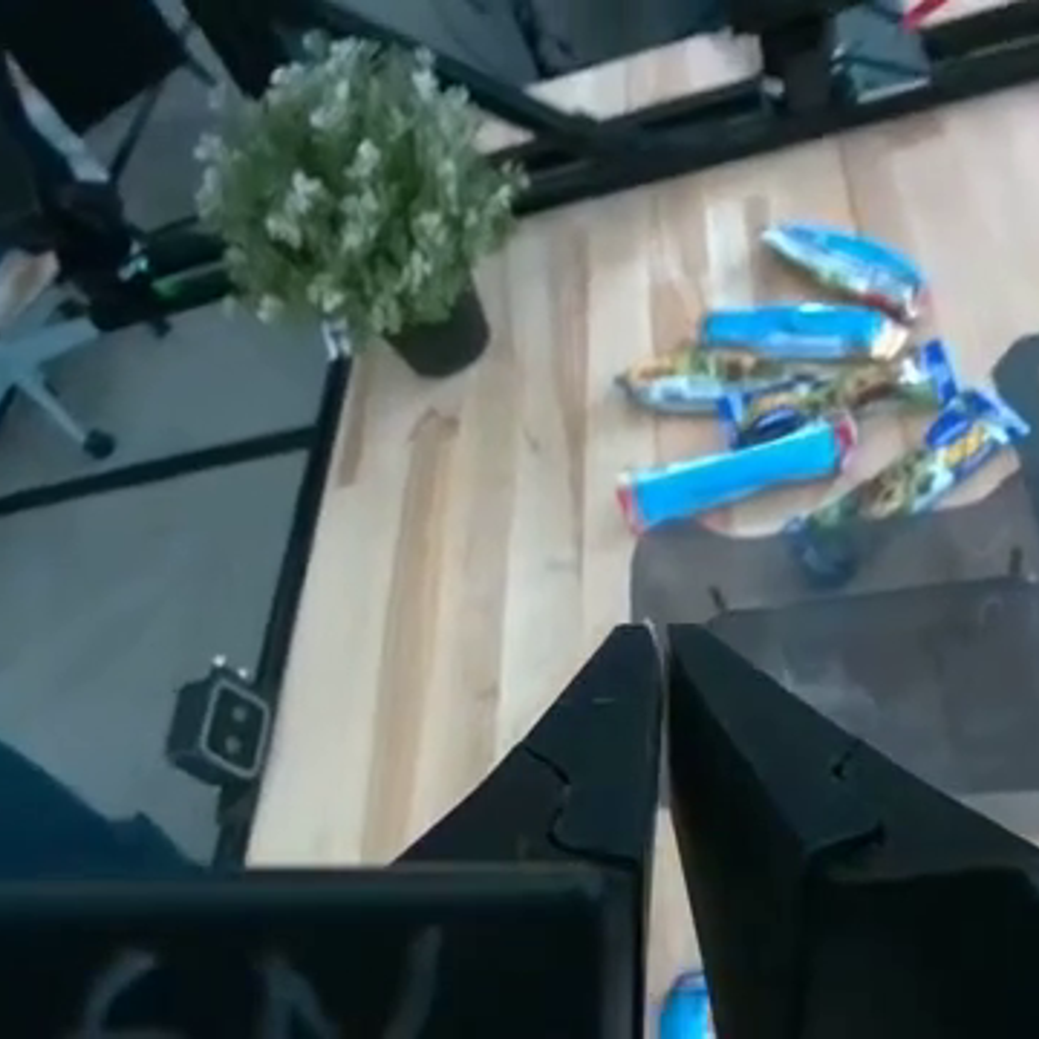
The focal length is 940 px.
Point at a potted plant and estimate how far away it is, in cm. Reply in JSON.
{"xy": [362, 174], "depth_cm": 49.9}
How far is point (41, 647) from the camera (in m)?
1.844
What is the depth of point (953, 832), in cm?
6.2
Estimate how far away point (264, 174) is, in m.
0.519
